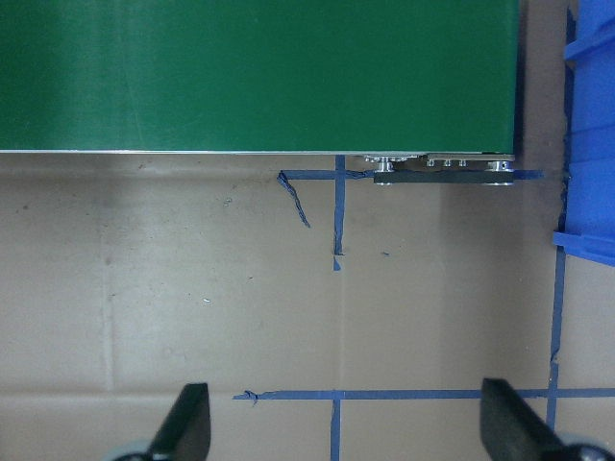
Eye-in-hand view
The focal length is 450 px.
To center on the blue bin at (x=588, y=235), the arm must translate right.
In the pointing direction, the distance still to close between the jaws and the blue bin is 260 mm.
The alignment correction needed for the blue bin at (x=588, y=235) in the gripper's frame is 247 mm to the right and 24 mm up.
